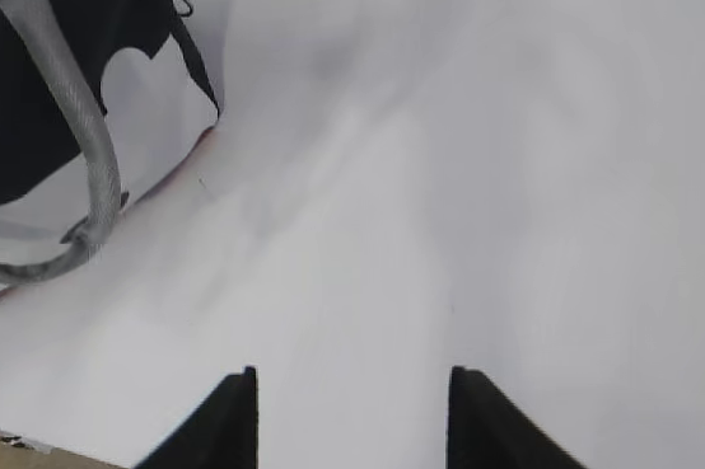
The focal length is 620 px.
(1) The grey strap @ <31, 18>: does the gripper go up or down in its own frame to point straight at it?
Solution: You'd move up.
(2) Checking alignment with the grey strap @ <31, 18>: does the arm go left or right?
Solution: The grey strap @ <31, 18>? left.
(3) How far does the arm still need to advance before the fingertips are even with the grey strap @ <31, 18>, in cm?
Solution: Close to 17.8 centimeters.
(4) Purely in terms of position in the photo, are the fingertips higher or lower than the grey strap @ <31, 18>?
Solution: In the photo, the fingertips appear lower than the grey strap @ <31, 18>.
